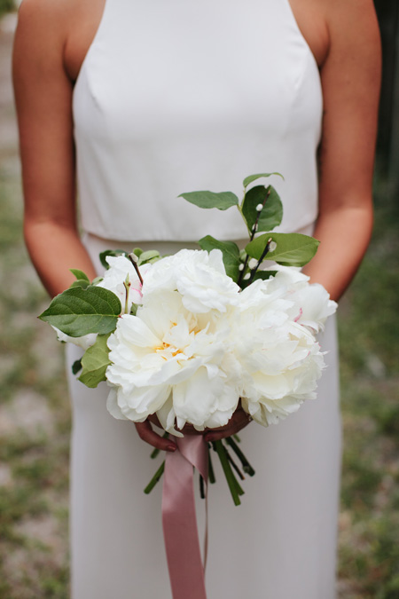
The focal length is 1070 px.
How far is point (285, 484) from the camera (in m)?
1.572
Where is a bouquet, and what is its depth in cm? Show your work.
Position in the image: (204, 327)
Edges: (74, 370), (321, 287)
Size in the image = √((321 - 74)² + (370 - 287)²) = 261 px
Physical size ≈ 28.5 cm
Distance from the camera = focal length · physical size / size in the image = 1070 · 28.5 / 261 = 116.8 cm
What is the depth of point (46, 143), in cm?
148.1
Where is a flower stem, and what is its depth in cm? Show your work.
Position in the image: (229, 473)
Edges: (217, 441), (239, 504)
Size in the image = √((239 - 217)² + (504 - 441)²) = 67 px
Physical size ≈ 8.6 cm
Distance from the camera = focal length · physical size / size in the image = 1070 · 8.6 / 67 = 137.3 cm
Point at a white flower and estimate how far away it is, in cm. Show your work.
Position in the image: (274, 353)
Edges: (265, 280), (283, 417)
Size in the image = √((283 - 265)² + (417 - 280)²) = 138 px
Physical size ≈ 15.0 cm
Distance from the camera = focal length · physical size / size in the image = 1070 · 15.0 / 138 = 116.3 cm
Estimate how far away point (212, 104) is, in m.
1.422
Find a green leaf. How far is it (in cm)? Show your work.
Position in the image: (83, 311)
Edges: (39, 316), (121, 308)
Size in the image = √((121 - 39)² + (316 - 308)²) = 82 px
Physical size ≈ 9.1 cm
Distance from the camera = focal length · physical size / size in the image = 1070 · 9.1 / 82 = 118.7 cm
